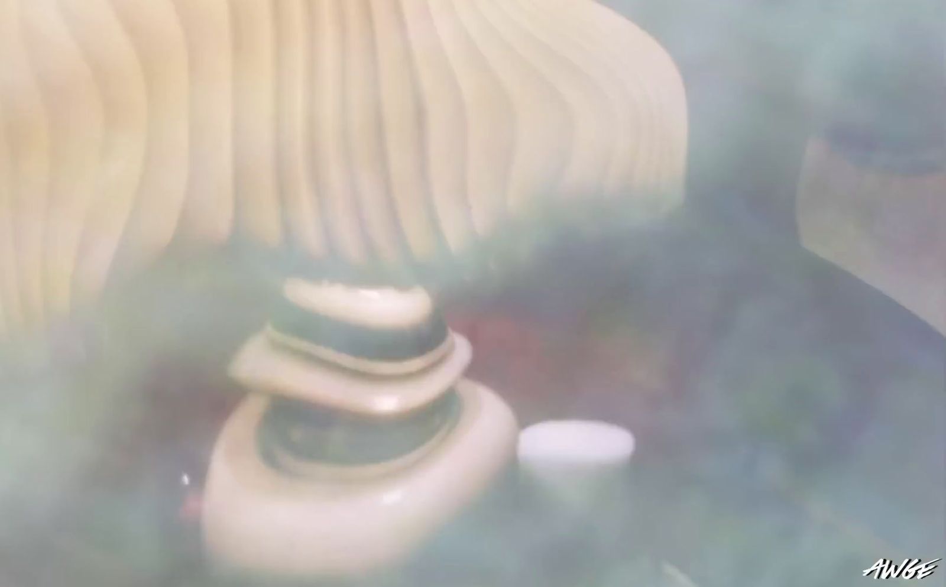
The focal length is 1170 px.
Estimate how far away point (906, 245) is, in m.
0.682
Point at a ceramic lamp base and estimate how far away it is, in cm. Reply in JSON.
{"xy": [347, 502], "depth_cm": 63.2}
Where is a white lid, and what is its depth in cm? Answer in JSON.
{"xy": [575, 443], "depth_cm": 66.5}
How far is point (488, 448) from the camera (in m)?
0.657
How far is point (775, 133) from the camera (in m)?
0.671
